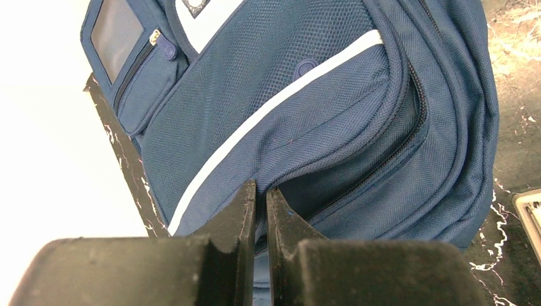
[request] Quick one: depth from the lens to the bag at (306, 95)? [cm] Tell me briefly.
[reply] Around 13.7cm.
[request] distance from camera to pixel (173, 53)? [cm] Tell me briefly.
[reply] 24.6cm from the camera.
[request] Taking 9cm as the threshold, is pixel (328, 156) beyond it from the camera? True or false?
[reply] True
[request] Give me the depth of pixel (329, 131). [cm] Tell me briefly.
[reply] 12.7cm from the camera.
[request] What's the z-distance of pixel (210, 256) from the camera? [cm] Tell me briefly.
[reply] Close to 3.8cm.
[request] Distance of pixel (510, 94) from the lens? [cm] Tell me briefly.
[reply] It's 20.9cm away.
